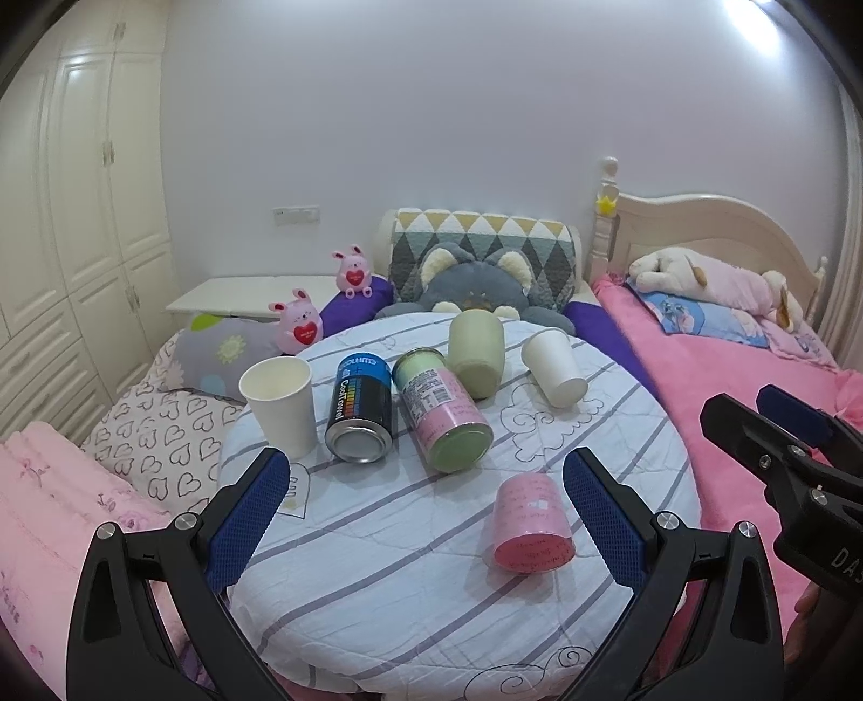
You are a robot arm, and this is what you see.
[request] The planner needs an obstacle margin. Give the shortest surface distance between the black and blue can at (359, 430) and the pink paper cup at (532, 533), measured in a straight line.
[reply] 0.11 meters.
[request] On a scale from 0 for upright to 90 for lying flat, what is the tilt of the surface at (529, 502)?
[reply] 70 degrees.
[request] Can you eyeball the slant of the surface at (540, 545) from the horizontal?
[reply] 81 degrees.
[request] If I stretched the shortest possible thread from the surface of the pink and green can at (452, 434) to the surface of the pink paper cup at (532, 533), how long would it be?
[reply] 0.05 meters.
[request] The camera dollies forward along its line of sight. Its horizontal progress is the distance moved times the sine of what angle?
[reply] 58 degrees.
